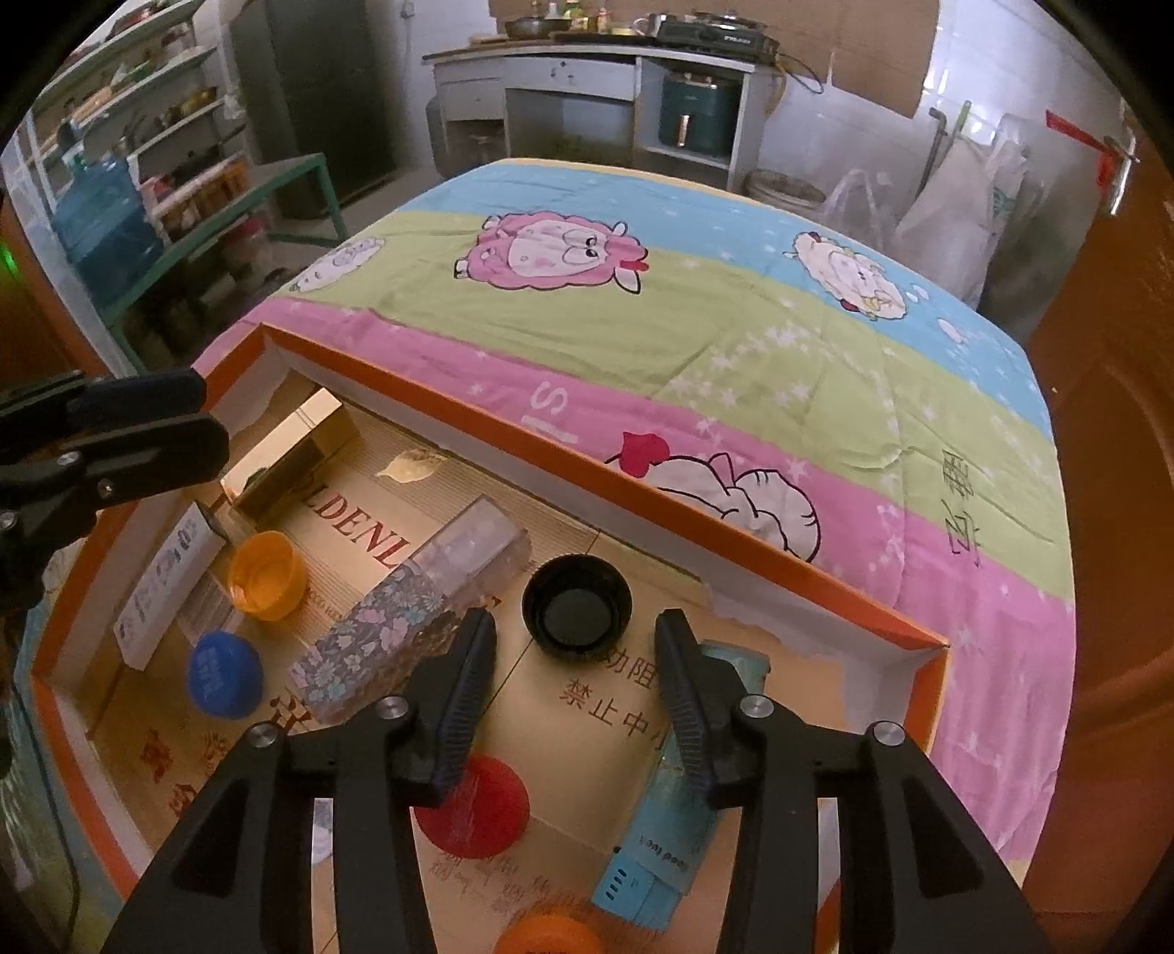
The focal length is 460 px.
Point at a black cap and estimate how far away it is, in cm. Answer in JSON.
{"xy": [578, 604], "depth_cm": 12.5}
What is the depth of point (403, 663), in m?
0.112
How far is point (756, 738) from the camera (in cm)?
7.1
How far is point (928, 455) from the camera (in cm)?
16.5
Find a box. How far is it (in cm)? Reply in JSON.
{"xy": [822, 580], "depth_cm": 10.4}
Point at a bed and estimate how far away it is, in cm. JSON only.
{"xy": [734, 323], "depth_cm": 20.1}
